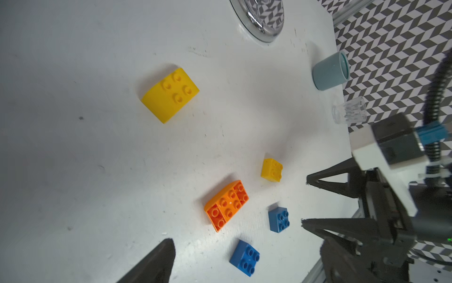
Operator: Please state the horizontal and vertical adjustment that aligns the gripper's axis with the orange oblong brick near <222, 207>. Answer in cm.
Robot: You'd move 2.0 cm left and 7.0 cm down.
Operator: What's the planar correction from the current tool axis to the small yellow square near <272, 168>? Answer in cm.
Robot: Go 6.1 cm right and 6.3 cm down.
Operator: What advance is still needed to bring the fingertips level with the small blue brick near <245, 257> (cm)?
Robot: Around 7.4 cm to go.
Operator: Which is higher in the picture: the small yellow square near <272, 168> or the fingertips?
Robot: The small yellow square near <272, 168> is higher in the picture.
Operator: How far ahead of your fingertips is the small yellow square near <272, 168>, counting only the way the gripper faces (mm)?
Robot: About 171 mm.
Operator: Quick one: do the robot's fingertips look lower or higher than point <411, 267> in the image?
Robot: In the image, the robot's fingertips appear higher than point <411, 267>.
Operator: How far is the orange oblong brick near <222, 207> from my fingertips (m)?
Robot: approx 0.118 m
